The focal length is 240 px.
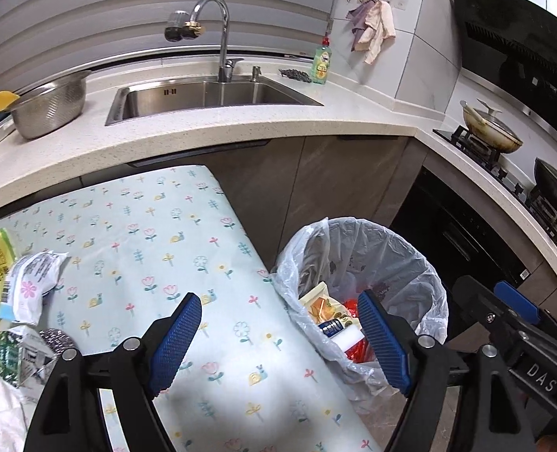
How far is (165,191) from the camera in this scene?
0.365 m

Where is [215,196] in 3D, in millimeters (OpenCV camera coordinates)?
(-99, -47, 371)

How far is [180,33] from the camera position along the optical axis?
45.6 centimetres

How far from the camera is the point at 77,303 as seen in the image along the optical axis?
0.201m

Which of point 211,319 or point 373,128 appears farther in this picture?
point 373,128

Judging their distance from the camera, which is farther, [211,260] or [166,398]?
[211,260]

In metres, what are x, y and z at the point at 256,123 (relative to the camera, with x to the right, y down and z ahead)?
(-0.044, -0.207, 0.458)

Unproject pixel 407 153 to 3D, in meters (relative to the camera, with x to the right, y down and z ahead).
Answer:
(0.507, -0.286, 0.833)

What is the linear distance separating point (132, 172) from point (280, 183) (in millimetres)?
373

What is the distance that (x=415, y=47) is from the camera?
0.638m

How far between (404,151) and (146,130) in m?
0.882

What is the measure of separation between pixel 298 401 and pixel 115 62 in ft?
3.599

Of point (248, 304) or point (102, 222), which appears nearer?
point (248, 304)

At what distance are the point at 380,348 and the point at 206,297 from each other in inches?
8.01

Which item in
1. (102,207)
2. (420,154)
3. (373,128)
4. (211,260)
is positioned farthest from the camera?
(420,154)

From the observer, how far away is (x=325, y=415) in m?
0.171

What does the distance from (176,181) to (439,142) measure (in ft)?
2.709

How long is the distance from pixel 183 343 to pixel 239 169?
480 mm

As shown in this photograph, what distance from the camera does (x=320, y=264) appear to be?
1.395 ft

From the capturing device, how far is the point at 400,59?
69.4cm

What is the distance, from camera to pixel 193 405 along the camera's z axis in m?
0.163

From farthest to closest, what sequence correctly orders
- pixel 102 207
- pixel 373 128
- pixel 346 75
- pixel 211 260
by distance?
1. pixel 346 75
2. pixel 373 128
3. pixel 102 207
4. pixel 211 260

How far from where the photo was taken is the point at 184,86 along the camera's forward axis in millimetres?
734
